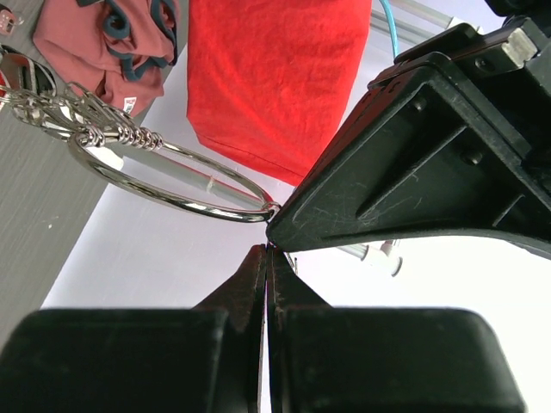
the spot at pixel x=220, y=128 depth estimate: 59.4 cm.
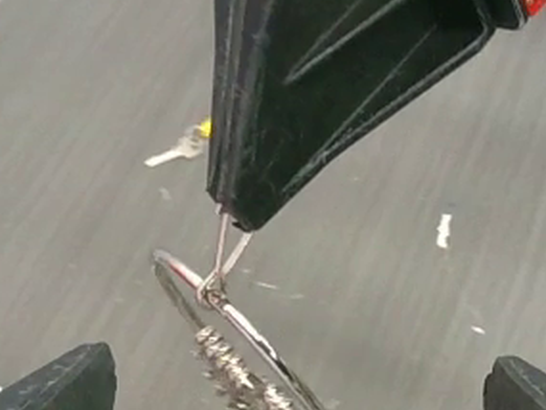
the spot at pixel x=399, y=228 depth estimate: 62.0 cm.
